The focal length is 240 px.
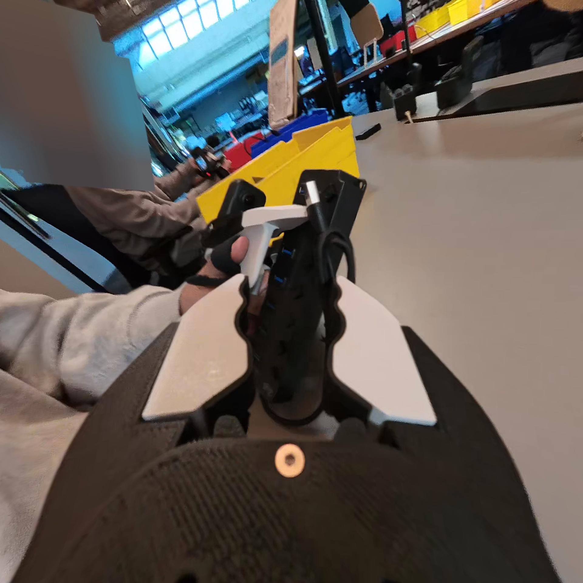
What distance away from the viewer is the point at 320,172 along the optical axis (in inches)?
6.49

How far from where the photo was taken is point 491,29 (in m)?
1.40

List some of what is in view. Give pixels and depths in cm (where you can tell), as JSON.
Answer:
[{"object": "black hub", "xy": [284, 346], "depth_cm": 17.0}, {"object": "black usb cable", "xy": [316, 215]}]

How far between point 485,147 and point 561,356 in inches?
13.58

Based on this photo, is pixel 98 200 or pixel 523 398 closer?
pixel 523 398

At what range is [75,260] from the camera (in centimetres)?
346.8

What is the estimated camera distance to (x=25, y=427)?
0.23m

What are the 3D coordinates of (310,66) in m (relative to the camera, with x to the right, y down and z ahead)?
(0.323, -3.769, 4.095)

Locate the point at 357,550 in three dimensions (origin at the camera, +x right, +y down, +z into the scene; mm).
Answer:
(11, 42, 40)

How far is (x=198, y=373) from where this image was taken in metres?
0.07

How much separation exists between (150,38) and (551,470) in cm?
743.9

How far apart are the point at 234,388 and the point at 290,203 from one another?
39.1 centimetres

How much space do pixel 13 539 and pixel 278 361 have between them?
0.691ft

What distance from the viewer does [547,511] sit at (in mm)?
112

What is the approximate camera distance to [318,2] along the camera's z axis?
14.820ft

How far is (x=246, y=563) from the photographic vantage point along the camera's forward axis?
3.8 centimetres

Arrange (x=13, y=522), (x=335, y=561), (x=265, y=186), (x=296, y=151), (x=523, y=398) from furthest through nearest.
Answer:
(x=296, y=151), (x=265, y=186), (x=13, y=522), (x=523, y=398), (x=335, y=561)

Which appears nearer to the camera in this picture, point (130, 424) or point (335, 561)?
point (335, 561)
